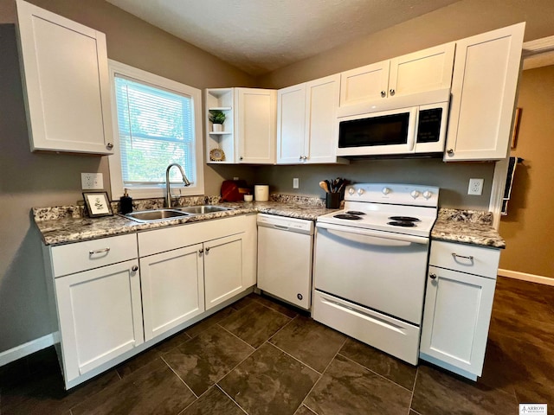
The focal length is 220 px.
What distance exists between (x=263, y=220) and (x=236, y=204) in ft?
1.42

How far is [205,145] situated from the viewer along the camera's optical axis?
7.91 ft

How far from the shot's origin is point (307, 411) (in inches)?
46.3

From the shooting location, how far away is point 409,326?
4.79ft

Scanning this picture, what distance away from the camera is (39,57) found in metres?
1.22

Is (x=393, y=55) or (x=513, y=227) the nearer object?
(x=393, y=55)

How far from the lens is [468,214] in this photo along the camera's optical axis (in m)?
1.69

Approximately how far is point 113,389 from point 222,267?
0.96 metres

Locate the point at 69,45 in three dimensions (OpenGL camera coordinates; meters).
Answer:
(-1.21, 0.94, -1.31)

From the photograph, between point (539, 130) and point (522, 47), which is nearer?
point (522, 47)

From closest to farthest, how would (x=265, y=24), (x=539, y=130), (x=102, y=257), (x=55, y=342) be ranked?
(x=102, y=257)
(x=55, y=342)
(x=265, y=24)
(x=539, y=130)

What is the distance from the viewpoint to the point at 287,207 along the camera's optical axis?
7.58 feet

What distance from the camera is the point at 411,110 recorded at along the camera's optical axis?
61.6 inches

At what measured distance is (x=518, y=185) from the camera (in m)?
2.62

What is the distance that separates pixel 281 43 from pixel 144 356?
2.84m

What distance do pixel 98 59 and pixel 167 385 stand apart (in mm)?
2034

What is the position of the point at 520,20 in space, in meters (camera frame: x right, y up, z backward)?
(1.58, 1.22, -1.46)

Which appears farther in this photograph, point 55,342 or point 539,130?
point 539,130

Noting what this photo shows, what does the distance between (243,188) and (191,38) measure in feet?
5.07

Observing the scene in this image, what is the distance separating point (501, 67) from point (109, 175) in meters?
2.72

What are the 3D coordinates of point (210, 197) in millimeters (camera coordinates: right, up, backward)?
(-734, 110, -2490)

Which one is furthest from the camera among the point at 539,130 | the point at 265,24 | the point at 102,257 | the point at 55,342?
the point at 539,130

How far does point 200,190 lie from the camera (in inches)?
94.6
